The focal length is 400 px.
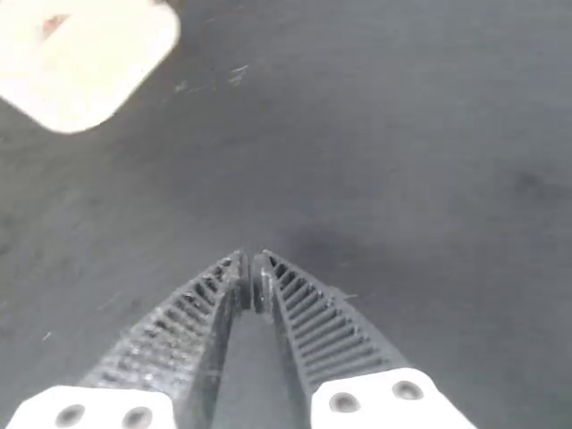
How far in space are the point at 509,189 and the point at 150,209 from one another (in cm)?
13.7

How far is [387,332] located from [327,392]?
0.070m

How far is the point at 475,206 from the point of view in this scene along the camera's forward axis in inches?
6.01

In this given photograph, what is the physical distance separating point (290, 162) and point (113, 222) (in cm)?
7.1

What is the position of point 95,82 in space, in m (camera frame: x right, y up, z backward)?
(-0.077, 0.052, -0.168)

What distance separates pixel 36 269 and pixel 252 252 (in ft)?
0.261

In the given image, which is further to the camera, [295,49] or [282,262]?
[295,49]

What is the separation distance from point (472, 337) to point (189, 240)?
105mm

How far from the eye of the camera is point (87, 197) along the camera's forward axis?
0.515 feet

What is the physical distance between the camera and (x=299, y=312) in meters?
0.104

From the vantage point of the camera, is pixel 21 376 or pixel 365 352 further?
pixel 21 376

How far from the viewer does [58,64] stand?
0.168 meters

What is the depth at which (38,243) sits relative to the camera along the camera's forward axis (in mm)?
152

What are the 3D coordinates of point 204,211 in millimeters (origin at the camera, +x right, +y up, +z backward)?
(-29, -1, -154)

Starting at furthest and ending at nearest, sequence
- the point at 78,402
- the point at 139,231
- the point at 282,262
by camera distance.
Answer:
the point at 139,231 → the point at 282,262 → the point at 78,402

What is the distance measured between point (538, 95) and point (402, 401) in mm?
148

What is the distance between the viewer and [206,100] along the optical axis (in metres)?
0.168

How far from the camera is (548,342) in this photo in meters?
0.138

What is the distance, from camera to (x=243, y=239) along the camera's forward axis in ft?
0.493

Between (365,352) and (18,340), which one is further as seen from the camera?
(18,340)

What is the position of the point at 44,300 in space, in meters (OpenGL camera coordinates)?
(-0.085, -0.033, -0.146)

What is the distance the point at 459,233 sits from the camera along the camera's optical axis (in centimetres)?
15.0

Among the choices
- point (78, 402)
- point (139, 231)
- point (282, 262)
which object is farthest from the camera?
point (139, 231)
